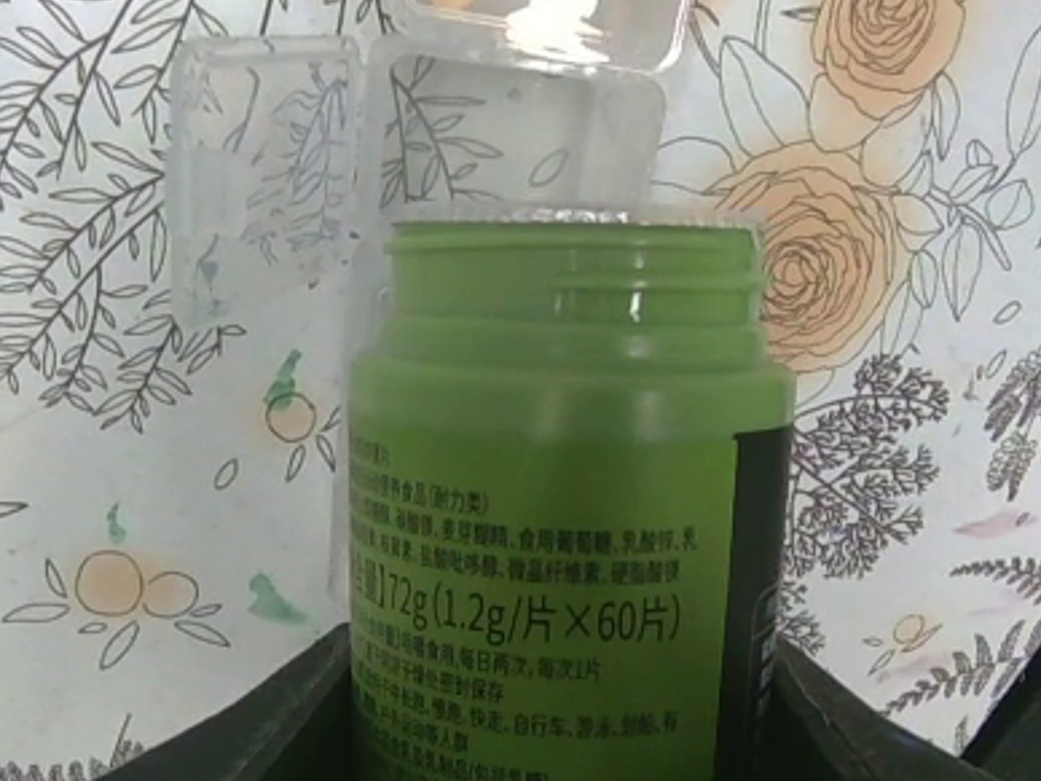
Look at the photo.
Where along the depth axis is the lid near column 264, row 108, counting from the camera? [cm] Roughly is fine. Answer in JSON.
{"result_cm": 15}
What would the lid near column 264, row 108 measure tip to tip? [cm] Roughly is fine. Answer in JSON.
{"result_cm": 4}
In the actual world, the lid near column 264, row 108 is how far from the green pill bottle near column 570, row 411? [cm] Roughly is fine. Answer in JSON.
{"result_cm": 8}
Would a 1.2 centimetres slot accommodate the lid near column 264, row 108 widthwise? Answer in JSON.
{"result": false}
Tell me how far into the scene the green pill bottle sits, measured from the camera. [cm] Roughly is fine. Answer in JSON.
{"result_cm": 9}
